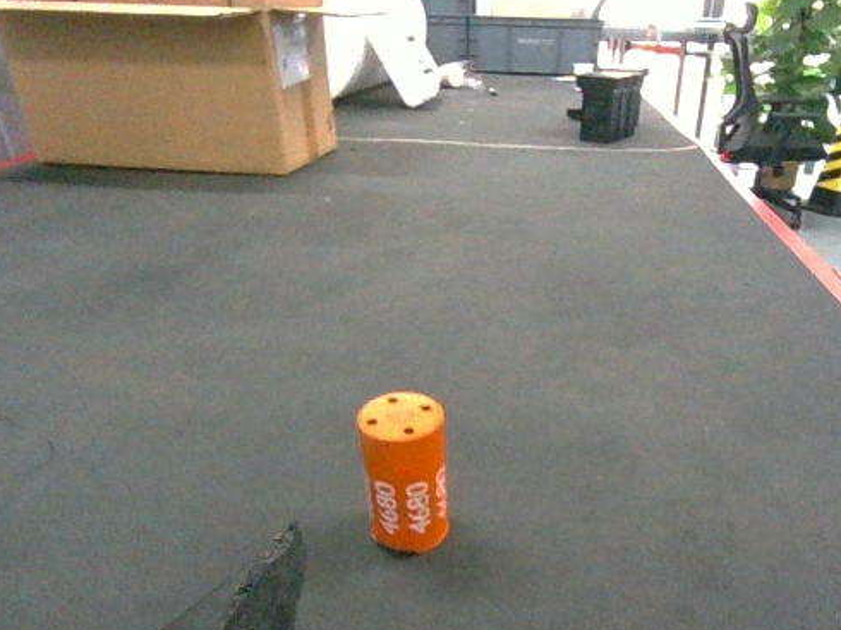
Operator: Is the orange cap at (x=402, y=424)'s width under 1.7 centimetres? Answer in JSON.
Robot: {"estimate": false}
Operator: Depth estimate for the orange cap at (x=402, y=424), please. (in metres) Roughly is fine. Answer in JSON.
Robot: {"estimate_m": 0.35}
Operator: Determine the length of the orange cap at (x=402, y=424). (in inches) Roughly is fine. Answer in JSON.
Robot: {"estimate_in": 3}
